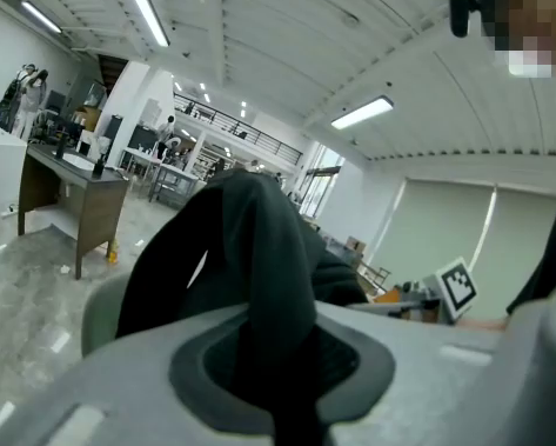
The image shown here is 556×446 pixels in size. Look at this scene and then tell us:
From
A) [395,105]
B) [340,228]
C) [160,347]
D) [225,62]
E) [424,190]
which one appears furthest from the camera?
[340,228]

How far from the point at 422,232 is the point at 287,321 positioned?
357.4 cm

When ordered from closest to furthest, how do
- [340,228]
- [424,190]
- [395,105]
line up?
[395,105] → [424,190] → [340,228]

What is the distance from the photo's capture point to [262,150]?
17.921 ft

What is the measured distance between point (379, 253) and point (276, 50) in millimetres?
3907

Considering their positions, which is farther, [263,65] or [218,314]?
[263,65]

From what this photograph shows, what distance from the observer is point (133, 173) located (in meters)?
2.927

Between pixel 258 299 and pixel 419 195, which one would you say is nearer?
pixel 258 299

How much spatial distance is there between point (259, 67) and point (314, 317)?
335.6cm

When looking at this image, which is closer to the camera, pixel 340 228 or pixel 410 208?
pixel 410 208

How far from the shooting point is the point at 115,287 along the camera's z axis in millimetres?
311

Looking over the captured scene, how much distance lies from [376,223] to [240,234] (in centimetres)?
395.2

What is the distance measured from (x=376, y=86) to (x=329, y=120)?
1.482 meters

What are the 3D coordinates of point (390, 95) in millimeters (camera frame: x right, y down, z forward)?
(1485, -1618, 1775)

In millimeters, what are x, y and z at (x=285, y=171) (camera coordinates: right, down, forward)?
(242, -1711, 5718)

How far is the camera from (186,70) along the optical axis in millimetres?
2597

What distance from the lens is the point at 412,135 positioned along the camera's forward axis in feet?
7.653

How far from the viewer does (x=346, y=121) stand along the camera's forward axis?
7.741ft

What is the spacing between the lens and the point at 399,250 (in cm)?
297.8

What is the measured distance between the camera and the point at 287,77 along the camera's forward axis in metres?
2.290

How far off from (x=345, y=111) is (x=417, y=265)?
2870 mm

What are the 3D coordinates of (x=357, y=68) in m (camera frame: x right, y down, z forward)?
(0.981, -1.822, 1.603)

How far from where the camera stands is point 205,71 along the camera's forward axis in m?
2.704
